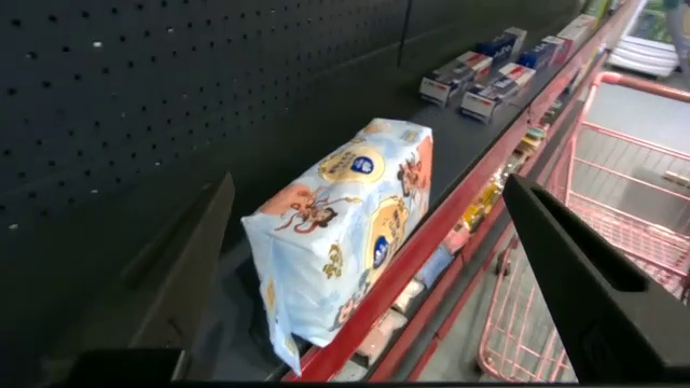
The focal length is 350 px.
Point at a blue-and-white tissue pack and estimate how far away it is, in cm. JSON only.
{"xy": [329, 231], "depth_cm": 24.2}
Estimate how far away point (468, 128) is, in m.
0.61
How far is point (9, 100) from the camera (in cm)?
30.3
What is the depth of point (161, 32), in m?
0.37
